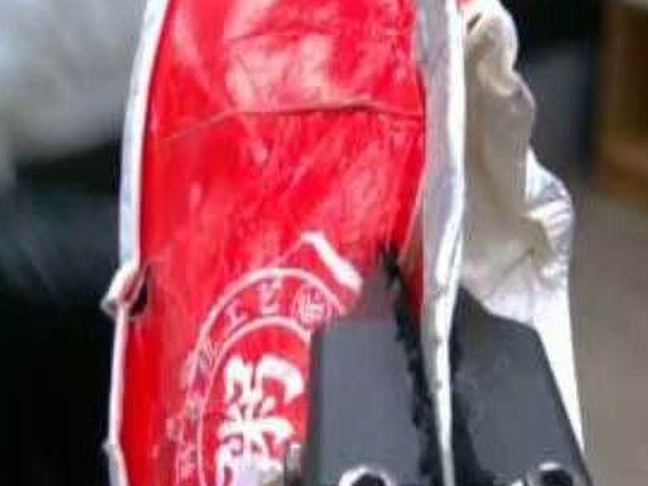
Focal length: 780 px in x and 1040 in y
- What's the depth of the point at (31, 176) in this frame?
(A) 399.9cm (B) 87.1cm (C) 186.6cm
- (B)
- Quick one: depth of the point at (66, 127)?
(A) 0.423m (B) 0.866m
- (B)
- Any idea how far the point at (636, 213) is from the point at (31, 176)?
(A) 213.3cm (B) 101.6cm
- (B)
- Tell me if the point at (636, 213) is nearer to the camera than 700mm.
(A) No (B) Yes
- (A)
